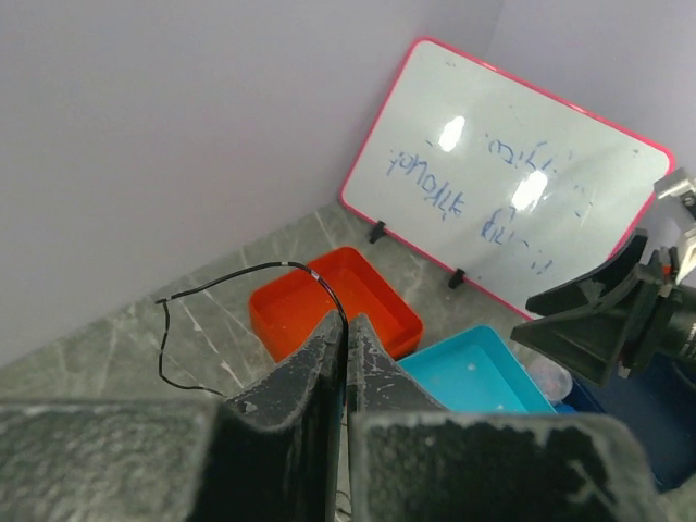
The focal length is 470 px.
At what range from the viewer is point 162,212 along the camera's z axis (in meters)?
0.625

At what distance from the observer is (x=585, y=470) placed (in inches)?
1.21

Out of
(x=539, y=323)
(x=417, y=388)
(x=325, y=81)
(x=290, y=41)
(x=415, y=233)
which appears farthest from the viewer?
(x=415, y=233)

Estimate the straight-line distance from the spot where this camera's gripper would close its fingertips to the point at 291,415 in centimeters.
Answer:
8.3

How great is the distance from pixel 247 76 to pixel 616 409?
2.213 feet

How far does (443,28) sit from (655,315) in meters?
0.594

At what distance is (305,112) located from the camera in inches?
26.57

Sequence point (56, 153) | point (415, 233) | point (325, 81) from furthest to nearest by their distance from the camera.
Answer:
point (415, 233) > point (325, 81) > point (56, 153)

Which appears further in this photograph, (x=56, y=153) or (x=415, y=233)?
(x=415, y=233)

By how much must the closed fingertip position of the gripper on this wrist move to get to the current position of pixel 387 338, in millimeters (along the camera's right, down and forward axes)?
(59, 96, 538)

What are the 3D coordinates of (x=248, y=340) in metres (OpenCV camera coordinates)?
(-0.139, 0.112, 0.665)

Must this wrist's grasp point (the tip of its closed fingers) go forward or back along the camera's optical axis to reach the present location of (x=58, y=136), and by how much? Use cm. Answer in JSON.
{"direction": "forward", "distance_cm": 32.9}

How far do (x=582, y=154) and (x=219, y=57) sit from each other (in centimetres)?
49.6

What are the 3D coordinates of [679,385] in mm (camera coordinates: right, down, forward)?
(499, 188, 679)

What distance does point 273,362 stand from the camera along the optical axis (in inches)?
25.53

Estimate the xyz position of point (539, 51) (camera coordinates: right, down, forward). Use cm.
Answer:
(32.4, -35.3, 77.5)

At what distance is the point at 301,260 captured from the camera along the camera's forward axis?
778mm

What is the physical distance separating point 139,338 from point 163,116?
0.988ft

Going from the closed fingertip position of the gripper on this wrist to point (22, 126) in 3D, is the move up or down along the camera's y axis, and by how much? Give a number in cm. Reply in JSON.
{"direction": "up", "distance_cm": 14.5}

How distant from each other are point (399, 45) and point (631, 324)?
550 mm

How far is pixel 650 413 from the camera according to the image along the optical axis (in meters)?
0.654

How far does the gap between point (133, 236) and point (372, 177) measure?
0.374 meters

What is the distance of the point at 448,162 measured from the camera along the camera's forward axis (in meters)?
0.727

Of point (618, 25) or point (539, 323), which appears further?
point (618, 25)

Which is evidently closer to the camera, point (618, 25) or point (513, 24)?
point (618, 25)

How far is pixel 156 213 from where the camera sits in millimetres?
618

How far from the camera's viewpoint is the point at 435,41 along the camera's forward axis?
717 millimetres
